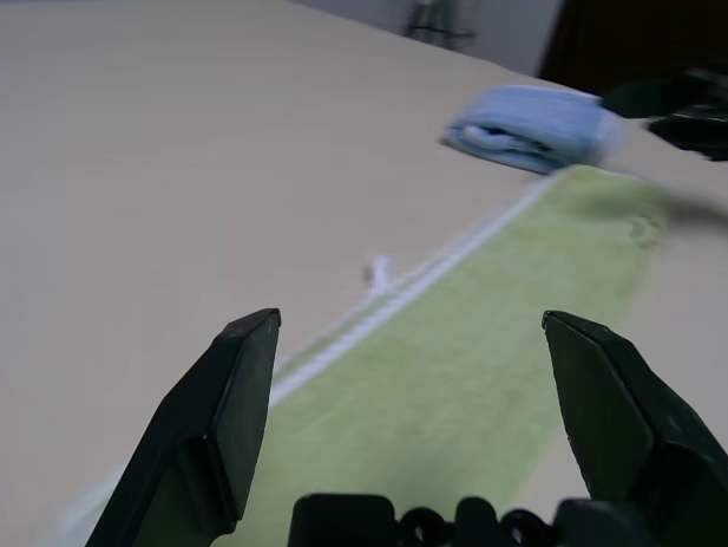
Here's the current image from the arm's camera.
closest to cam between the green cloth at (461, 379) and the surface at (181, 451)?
the surface at (181, 451)
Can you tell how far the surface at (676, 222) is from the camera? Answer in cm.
44.6 cm
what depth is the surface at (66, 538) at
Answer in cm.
18.0 cm
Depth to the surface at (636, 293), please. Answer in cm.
35.0 cm
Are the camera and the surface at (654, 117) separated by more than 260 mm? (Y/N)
Y
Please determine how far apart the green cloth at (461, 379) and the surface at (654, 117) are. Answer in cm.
25.7 cm
